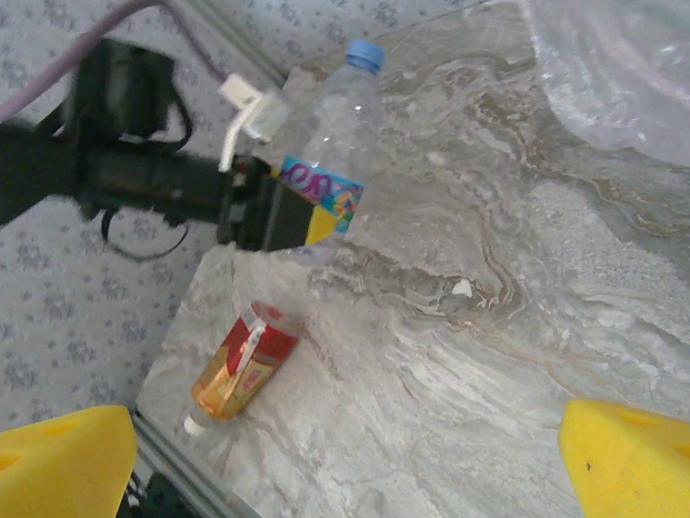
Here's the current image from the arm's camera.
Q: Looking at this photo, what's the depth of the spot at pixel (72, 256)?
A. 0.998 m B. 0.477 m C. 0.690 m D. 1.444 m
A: C.
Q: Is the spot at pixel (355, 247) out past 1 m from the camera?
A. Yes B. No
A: B.
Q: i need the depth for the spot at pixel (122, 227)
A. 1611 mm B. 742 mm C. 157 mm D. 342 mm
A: B.
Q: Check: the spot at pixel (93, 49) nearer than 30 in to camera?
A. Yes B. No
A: A.
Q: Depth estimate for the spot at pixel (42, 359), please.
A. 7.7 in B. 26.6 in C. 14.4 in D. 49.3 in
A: B.
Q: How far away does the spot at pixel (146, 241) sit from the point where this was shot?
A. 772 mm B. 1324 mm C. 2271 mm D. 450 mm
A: A.
